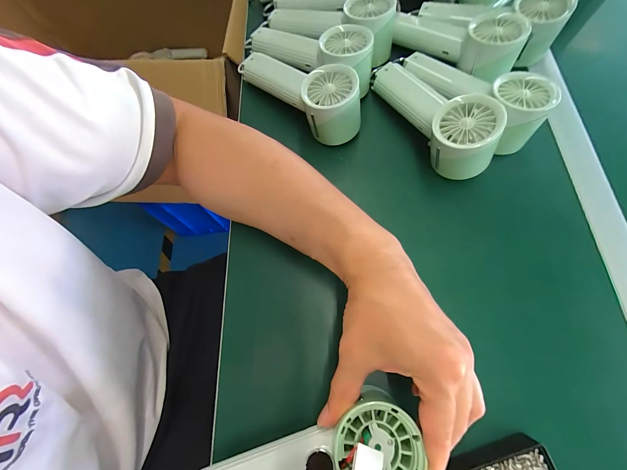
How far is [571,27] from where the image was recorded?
0.753 metres

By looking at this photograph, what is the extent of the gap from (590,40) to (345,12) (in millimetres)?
1210

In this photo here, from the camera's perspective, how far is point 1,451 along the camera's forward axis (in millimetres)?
164

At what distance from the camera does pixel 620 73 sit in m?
1.009

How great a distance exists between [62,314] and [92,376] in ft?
0.221

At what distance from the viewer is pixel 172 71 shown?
1.387 ft

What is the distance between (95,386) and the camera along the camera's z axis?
242 millimetres

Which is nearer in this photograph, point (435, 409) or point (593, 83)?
point (435, 409)

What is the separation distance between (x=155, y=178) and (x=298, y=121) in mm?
182

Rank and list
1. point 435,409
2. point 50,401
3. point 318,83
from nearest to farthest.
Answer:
point 435,409
point 50,401
point 318,83

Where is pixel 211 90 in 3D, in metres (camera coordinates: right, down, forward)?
(-0.160, -0.227, 0.421)

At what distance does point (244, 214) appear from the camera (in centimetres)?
26.2

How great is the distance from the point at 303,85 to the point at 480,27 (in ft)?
0.710

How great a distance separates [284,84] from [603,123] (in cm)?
156.2

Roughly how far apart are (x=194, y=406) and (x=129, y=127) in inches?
18.71

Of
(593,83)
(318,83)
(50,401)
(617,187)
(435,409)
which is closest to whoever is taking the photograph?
(435,409)

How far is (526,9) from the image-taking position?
1.083 ft

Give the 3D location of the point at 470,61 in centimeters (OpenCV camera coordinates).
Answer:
(18.9, -20.9, 32.2)

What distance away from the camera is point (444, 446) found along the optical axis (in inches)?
6.79

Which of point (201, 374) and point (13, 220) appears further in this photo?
point (201, 374)

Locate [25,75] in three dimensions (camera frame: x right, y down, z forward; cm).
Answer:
(-18.9, -10.5, 17.6)

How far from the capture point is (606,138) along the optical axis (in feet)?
3.927

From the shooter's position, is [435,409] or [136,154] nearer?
[435,409]
